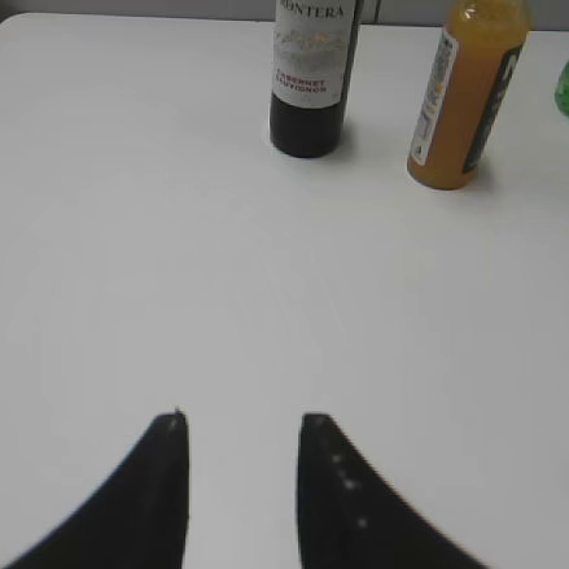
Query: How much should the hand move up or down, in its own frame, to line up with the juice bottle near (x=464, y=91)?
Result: 50 mm up
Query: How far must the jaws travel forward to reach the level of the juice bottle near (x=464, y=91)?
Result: ~331 mm
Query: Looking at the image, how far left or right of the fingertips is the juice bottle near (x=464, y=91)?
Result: 145 mm to the right
